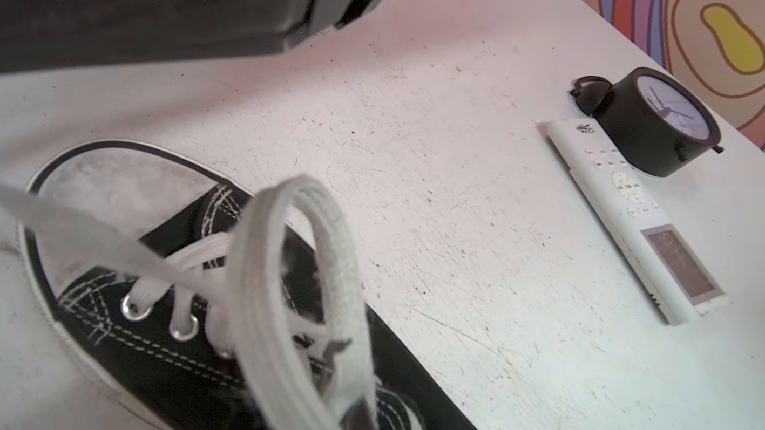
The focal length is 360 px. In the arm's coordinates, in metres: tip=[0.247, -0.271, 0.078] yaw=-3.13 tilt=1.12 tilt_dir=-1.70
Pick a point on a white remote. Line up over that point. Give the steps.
White remote: pixel (633, 220)
Going straight down, the gripper lands at: (335, 402)
Offset right in the image ≈ 0.225 m
Offset up in the image ≈ 0.118 m
Image right, in the arm's axes = (cos(yaw), sin(yaw)) = (cos(-3.13), sin(-3.13)) = (-1.000, -0.012)
Image up, in the arm's axes = (-sin(yaw), cos(yaw)) = (0.012, -1.000)
Move = offset right × image right + offset up × image up = 0.225 × (-1.000, -0.012) + 0.118 × (0.012, -1.000) = (-0.224, -0.121) m
Target = tip + move = (0.247, -0.271) + (-0.224, -0.121) = (0.023, -0.392) m
Distance to move = √((-0.224)² + (-0.121)²) = 0.255 m
Lined up to begin with (within 0.02 m)? 0.255 ≥ 0.02, so no
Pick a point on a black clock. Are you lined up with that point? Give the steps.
Black clock: pixel (655, 125)
Going straight down, the gripper lands at: (335, 402)
Offset right in the image ≈ 0.273 m
Offset up in the image ≈ 0.198 m
Image right, in the arm's axes = (cos(yaw), sin(yaw)) = (cos(-3.13), sin(-3.13)) = (-1.000, -0.012)
Image up, in the arm's axes = (-sin(yaw), cos(yaw)) = (0.012, -1.000)
Move = offset right × image right + offset up × image up = 0.273 × (-1.000, -0.012) + 0.198 × (0.012, -1.000) = (-0.271, -0.201) m
Target = tip + move = (0.247, -0.271) + (-0.271, -0.201) = (-0.024, -0.472) m
Distance to move = √((-0.271)² + (-0.201)²) = 0.337 m
Lined up (within 0.02 m)? 0.337 ≥ 0.02, so no
